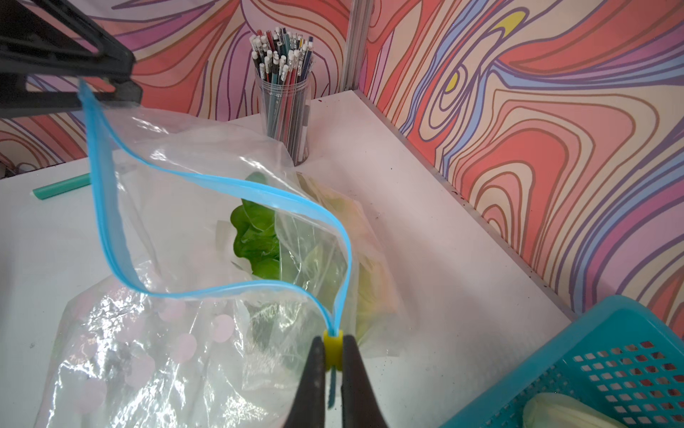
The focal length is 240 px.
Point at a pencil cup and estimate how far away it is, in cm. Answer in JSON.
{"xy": [283, 100], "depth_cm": 36.2}
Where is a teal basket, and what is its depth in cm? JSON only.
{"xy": [611, 361], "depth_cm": 27.8}
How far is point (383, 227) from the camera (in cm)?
40.7
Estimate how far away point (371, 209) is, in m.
0.42
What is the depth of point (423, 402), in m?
0.28
